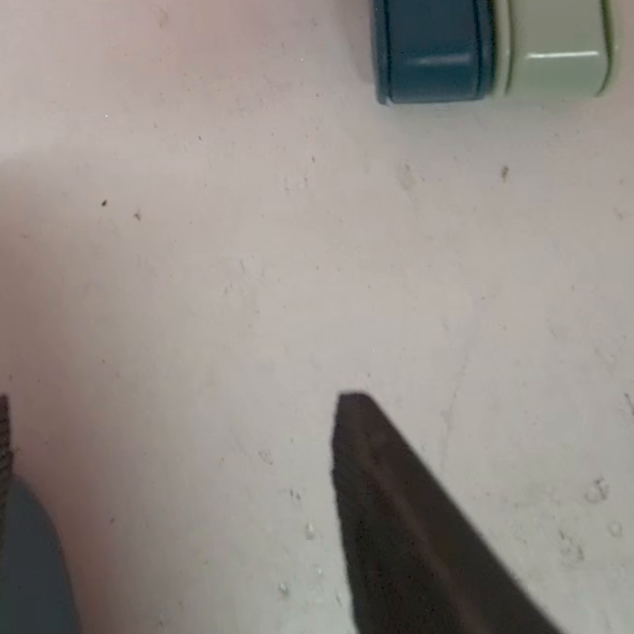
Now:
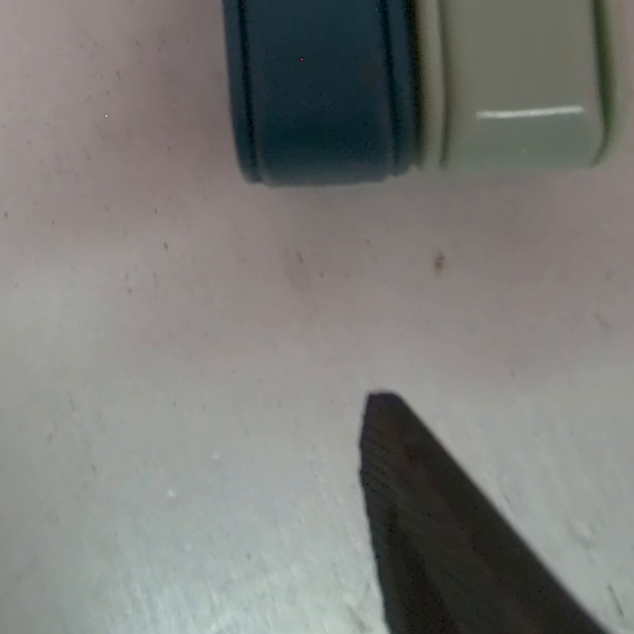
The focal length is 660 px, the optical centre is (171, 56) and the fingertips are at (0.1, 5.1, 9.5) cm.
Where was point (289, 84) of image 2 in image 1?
[414, 37]
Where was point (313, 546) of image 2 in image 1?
[414, 367]
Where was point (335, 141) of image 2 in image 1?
[440, 77]
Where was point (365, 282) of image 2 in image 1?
[453, 185]
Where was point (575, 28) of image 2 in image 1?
[589, 7]
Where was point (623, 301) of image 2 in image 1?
[631, 199]
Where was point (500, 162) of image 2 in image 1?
[542, 89]
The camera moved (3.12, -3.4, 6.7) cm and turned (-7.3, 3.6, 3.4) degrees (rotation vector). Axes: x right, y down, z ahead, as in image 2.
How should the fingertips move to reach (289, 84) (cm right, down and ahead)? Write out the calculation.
In image 1: (414, 37)
Lens distortion: small
Without the rotation = (414, 37) rotated by (7.3, -3.6, -3.4) degrees = (367, -60)
Parallax in y = -60 - 84 = -144 px
Pixels from centre = -60 - 56 = -116 px
Depth = (focal length * move down - pixels from centre * move ahead) / parallax = (660 * (-3.4) - (-116) * 6.7) / (-144) = (-2244 - (-777.2)) / (-144) = -1466.8 / (-144) = 10.2 cm
Right of the camera = (x - centre x) * depth / focal length = (289 - 171) * 10.2 / 660 = 1.8 cm
Down from the camera = (y - centre y) * depth / focal length = (84 - 56) * 10.2 / 660 = 0.4 cm
Offset = (right, down, depth) - fingertips = (1.8, 0.4, 10.2) - (0.1, 5.1, 9.5) = (1.7, -4.7, 0.7) cm
Would the fingertips close on that exact spot? no
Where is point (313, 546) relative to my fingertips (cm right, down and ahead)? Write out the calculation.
In image 1: (414, 367)
Lens distortion: small
Without the rotation = (414, 367) rotated by (7.3, -3.6, -3.4) degrees = (372, 252)
Parallax in y = 252 - 546 = -294 px
Pixels from centre = 252 - 56 = 196 px
Depth = (focal length * move down - pixels from centre * move ahead) / parallax = (660 * (-3.4) - 196 * 6.7) / (-294) = (-2244 - 1313.2) / (-294) = -3557.2 / (-294) = 12.1 cm
Right of the camera: about 2.6 cm
Down from the camera: about 8.4 cm
Offset = (right, down, depth) - fingertips = (2.6, 8.4, 12.1) - (0.1, 5.1, 9.5) = (2.5, 3.3, 2.6) cm
Would the fingertips close on that exact spot? no
